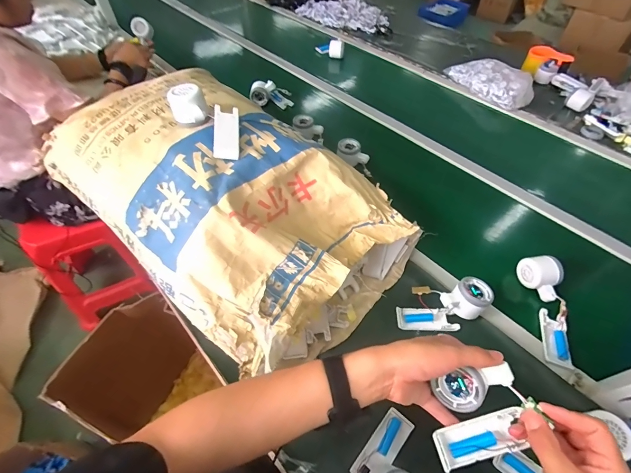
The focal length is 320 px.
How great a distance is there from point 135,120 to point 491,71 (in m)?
1.127

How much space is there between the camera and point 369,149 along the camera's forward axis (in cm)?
99.7

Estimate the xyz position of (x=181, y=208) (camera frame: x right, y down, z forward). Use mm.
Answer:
(-202, -43, 489)

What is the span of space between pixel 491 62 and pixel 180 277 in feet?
4.104

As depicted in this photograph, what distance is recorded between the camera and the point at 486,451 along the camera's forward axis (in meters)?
0.353

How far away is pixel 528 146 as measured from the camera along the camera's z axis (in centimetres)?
105.2

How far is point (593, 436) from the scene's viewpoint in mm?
317

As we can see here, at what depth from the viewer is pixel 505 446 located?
0.353m

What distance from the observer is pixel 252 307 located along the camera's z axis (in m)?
0.463

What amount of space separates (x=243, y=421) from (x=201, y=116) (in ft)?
1.502

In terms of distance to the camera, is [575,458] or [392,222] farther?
[392,222]

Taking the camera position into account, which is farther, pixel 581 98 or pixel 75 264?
pixel 75 264

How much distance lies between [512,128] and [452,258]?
506mm

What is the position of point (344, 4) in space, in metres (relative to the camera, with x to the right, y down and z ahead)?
(0.143, -1.138, 1.590)

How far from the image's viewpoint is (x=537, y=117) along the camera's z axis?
1057 mm

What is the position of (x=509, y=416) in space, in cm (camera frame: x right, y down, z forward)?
(21.6, 20.0, 36.1)

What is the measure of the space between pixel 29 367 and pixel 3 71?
128.3 cm

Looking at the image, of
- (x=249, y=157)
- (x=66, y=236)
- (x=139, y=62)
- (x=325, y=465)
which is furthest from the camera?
(x=66, y=236)

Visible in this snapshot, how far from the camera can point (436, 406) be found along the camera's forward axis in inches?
15.04

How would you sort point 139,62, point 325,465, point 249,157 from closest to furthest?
point 325,465, point 249,157, point 139,62

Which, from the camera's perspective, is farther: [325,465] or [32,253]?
[32,253]

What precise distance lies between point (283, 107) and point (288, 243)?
0.733m

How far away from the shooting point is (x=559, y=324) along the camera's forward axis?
0.582 m
